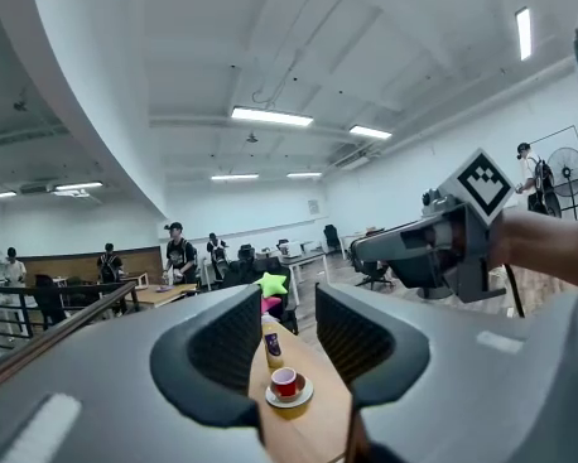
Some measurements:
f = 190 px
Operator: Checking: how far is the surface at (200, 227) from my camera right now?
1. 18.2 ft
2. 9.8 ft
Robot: 1.
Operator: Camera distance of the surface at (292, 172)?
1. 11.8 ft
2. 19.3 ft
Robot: 2.
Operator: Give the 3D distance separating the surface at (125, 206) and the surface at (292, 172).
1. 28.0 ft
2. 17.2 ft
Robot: 2.
